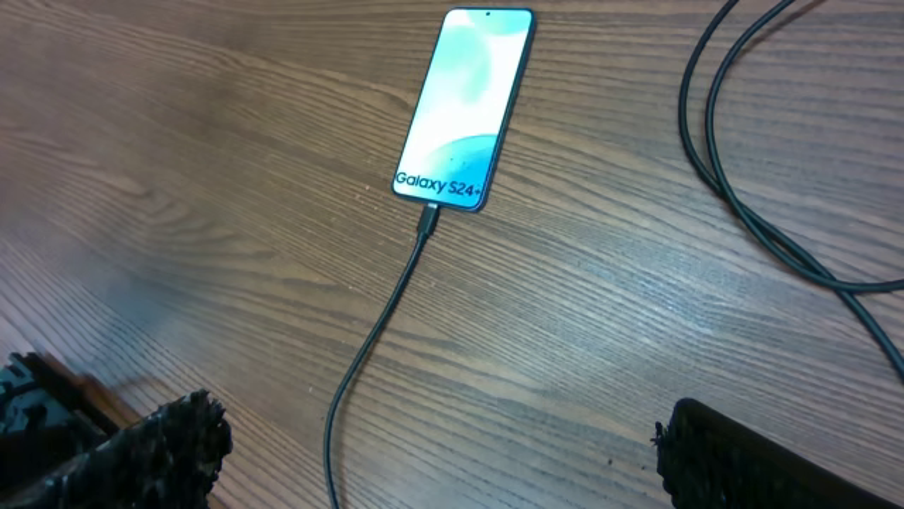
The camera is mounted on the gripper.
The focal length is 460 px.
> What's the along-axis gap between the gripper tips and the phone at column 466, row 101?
approx. 28.6 centimeters
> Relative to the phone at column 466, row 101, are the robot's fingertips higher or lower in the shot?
lower
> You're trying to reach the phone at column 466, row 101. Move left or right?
right
